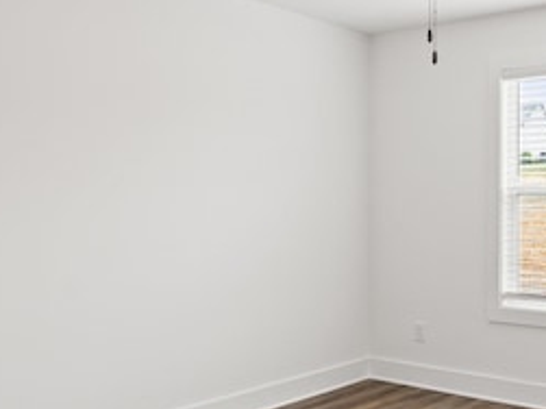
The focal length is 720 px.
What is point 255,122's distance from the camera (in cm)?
452

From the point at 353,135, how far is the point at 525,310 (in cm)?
172

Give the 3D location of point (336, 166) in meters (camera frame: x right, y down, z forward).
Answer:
(0.44, -0.26, 5.00)

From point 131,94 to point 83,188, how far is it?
1.79 ft

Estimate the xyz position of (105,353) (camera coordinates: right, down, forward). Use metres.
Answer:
(-0.80, 0.74, 3.84)

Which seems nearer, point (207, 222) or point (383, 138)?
point (207, 222)

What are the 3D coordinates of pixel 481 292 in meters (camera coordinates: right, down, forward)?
(1.35, 0.57, 4.54)

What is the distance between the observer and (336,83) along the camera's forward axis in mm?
4995

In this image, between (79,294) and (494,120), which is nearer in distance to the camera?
(79,294)

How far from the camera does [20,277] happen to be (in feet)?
11.7

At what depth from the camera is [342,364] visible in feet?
16.4

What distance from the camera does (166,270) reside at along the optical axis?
4085 millimetres

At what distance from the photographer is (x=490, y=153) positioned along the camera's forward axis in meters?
4.52

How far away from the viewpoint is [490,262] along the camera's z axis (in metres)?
4.49

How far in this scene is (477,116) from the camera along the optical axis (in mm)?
4595

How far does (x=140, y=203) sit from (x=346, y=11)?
177 cm

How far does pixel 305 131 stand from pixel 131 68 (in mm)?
1263

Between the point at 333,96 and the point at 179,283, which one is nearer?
the point at 179,283

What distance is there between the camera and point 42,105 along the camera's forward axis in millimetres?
3641

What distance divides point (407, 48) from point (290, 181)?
127 cm

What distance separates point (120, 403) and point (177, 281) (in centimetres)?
68
